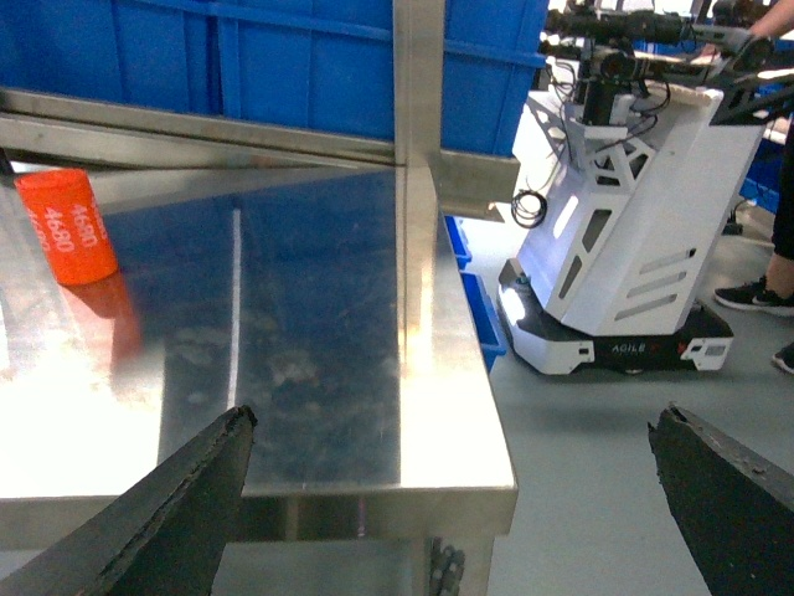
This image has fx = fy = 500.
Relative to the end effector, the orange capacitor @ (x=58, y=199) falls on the left.
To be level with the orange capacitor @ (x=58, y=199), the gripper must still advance 0.280 meters.
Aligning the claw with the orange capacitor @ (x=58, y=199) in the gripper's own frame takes 0.272 meters left and 0.044 meters down.
